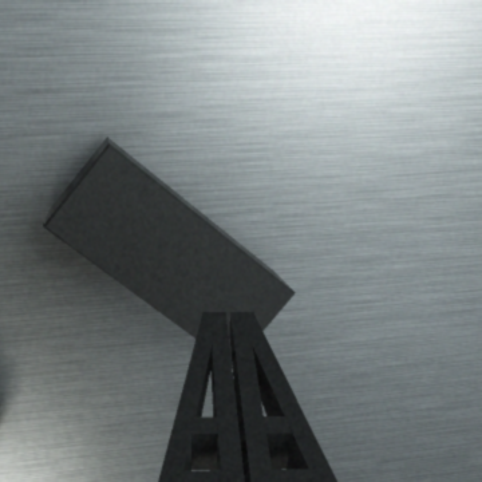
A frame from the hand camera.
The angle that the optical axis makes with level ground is 71 deg.
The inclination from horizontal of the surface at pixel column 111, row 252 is 0 deg.
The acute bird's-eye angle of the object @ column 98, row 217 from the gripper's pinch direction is 40 deg.
